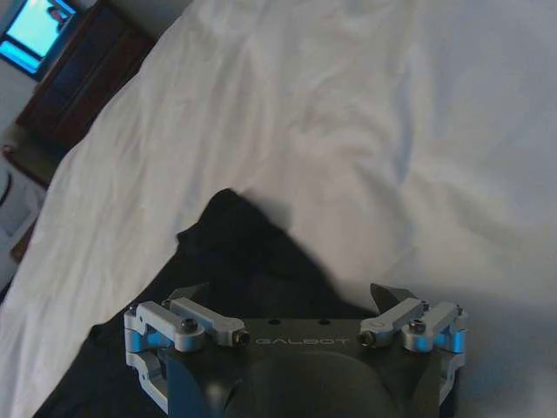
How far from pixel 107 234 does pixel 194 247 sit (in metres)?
0.302

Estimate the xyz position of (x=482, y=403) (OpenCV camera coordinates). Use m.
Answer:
(0.100, 0.092, 0.162)

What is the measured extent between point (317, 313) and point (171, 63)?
0.855 meters

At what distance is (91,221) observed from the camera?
2.211 ft

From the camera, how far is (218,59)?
2.057 ft

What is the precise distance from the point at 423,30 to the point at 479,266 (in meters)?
0.202

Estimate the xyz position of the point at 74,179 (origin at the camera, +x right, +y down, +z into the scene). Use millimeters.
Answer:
(-649, -102, 1099)

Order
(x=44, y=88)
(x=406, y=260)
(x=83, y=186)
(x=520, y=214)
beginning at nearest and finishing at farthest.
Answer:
(x=520, y=214)
(x=406, y=260)
(x=83, y=186)
(x=44, y=88)

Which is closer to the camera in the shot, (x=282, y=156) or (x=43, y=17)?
(x=282, y=156)

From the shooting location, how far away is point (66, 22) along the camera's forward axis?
2592 mm

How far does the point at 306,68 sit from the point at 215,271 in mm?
264

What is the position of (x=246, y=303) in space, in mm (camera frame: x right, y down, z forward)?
(-23, 75, 277)

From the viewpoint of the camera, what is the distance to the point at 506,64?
221 mm

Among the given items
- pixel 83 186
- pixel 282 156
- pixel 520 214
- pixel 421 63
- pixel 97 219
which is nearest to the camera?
pixel 520 214

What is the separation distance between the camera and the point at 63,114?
2.535 m

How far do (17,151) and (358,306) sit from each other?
9.496 ft

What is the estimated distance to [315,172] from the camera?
310 mm

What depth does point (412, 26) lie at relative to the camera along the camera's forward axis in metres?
0.292

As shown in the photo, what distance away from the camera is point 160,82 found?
87.2cm

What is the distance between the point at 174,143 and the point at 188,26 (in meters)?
0.606

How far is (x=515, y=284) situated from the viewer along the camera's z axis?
0.566 feet

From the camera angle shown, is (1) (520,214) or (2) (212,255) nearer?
(1) (520,214)

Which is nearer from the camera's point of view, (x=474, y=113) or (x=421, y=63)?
(x=474, y=113)
